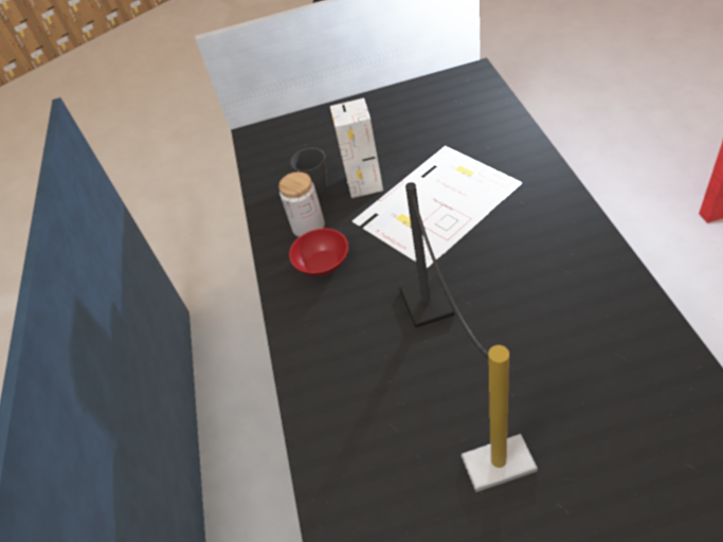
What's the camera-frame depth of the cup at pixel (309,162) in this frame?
1.41 m
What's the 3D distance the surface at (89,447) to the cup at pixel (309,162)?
0.72 m
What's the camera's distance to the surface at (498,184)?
1.33 m
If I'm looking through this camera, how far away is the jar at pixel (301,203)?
1.24 m
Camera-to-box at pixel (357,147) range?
1.28 m
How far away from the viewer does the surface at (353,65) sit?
1.66 m
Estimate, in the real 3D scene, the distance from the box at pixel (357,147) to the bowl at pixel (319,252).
0.23 m
